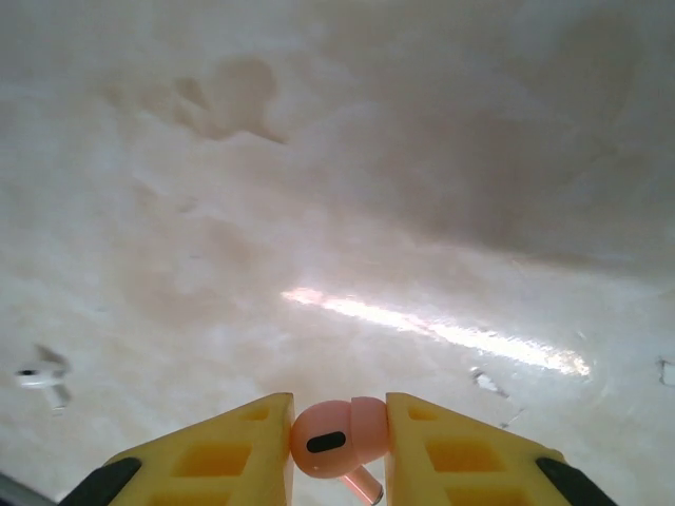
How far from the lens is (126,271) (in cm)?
18.6

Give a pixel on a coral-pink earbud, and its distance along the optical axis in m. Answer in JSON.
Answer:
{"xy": [335, 438], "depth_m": 0.079}

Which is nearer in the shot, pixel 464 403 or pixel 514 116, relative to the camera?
pixel 514 116

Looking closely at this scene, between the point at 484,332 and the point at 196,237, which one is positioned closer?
the point at 484,332

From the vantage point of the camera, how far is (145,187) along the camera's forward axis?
16.6 cm

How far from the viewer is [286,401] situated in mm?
85

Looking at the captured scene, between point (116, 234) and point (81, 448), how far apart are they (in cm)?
15.8

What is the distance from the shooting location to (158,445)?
6.8 centimetres

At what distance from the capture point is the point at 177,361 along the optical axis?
0.193 m

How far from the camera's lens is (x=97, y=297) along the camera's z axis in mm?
200

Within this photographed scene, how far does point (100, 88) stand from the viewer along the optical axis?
0.158m

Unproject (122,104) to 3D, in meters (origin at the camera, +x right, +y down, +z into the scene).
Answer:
(-0.082, -0.058, 0.157)

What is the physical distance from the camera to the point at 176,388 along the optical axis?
20.0 cm

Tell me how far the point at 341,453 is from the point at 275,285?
8.7 centimetres

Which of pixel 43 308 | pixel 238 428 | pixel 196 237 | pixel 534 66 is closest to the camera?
pixel 238 428

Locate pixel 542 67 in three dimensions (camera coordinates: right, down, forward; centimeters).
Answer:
(5.2, -4.8, 10.5)

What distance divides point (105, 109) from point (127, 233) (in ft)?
0.167

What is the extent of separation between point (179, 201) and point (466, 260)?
109mm
